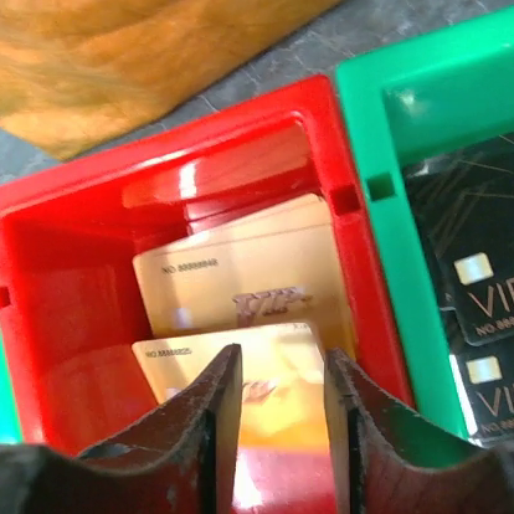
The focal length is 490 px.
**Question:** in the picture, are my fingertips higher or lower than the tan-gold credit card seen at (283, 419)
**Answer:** Higher.

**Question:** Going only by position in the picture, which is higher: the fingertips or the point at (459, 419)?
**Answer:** The fingertips.

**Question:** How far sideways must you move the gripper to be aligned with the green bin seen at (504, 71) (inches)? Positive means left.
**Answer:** -2.4

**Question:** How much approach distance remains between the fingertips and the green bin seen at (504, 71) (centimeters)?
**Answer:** 4.6

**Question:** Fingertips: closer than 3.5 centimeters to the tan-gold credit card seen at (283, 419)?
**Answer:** Nope.

